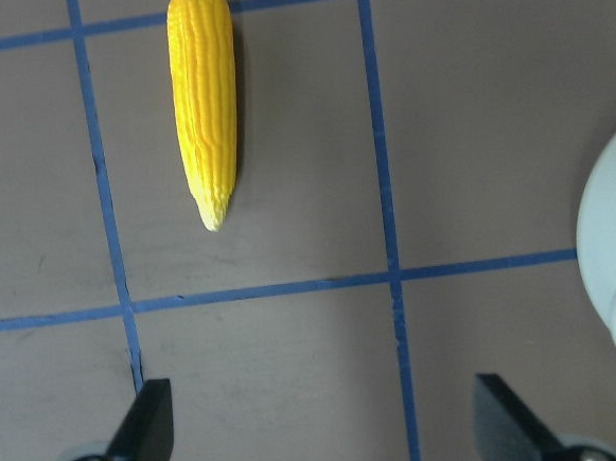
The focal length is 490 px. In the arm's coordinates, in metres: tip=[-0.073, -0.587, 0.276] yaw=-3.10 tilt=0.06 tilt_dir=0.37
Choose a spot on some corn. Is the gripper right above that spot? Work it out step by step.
Corn: pixel (199, 23)
Spot straight below the gripper: (310, 236)
Gap right in the picture ≈ -0.086 m
Gap up in the picture ≈ 0.176 m
Picture right, in the arm's axes = (cos(yaw), sin(yaw)) = (cos(-3.10), sin(-3.10)) = (-0.999, -0.042)
Picture up, in the arm's axes = (-sin(yaw), cos(yaw)) = (0.042, -0.999)
Move = gap right · picture right + gap up · picture up = -0.086 · (-0.999, -0.042) + 0.176 · (0.042, -0.999) = (0.093, -0.172) m
New position = tip + move = (-0.073, -0.587) + (0.093, -0.172) = (0.020, -0.759) m
Length of the move = √(0.093² + (-0.172)²) = 0.196 m
Lined up (within 0.02 m)? 0.196 ≥ 0.02, so no
